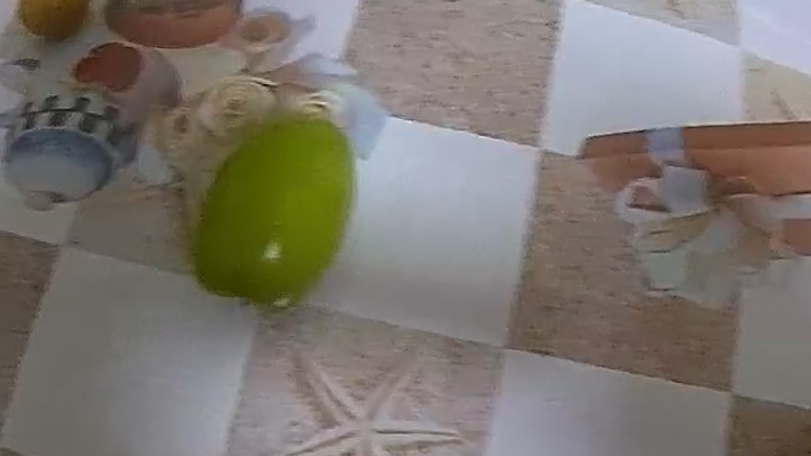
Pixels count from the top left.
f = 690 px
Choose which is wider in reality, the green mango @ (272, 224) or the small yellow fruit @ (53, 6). The green mango.
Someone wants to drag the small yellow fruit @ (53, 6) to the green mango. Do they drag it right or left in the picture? Right.
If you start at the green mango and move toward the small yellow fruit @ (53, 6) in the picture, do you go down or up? Up.
